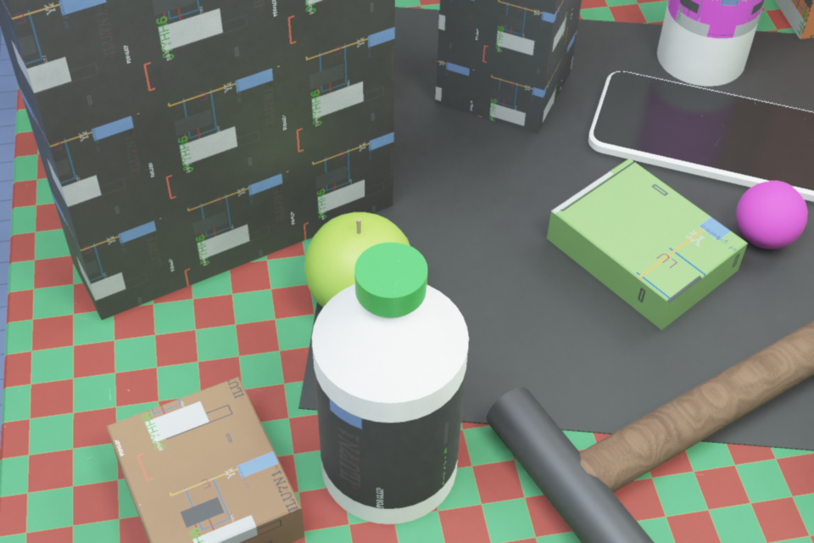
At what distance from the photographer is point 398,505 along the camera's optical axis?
1.852 ft

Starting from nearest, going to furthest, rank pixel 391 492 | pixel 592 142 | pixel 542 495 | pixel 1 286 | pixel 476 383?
pixel 391 492 < pixel 542 495 < pixel 476 383 < pixel 592 142 < pixel 1 286

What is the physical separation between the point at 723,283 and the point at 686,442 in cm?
12.7

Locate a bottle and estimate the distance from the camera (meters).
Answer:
(389,388), 0.496 meters

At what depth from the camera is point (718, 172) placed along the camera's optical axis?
2.393ft

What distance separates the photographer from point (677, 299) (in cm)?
64.3

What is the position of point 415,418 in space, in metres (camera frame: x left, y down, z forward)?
(-0.003, 0.064, 0.510)

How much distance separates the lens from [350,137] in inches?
25.74

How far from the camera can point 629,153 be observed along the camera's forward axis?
74.0 cm

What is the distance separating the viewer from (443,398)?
511 mm

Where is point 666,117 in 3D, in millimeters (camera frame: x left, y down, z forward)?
(-167, -99, 759)

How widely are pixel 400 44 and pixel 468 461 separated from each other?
332mm

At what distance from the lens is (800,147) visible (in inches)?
29.27

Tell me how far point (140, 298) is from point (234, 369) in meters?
0.071

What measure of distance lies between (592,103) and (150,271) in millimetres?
314

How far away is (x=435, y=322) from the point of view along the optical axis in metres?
0.500

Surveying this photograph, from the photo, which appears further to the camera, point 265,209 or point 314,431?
point 265,209

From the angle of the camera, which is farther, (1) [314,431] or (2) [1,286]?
(2) [1,286]
